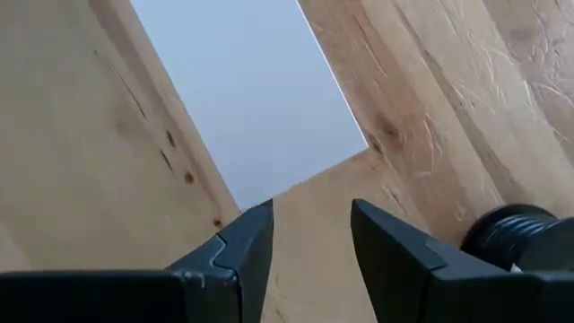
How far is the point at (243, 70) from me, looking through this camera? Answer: 14.3 cm.
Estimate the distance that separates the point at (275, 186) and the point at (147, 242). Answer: I get 6.9 cm.
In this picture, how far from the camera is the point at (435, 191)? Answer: About 15.2 cm.
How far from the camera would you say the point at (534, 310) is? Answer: I'd estimate 3.7 cm.
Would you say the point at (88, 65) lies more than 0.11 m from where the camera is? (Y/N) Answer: Y
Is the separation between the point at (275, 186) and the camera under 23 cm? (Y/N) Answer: Y
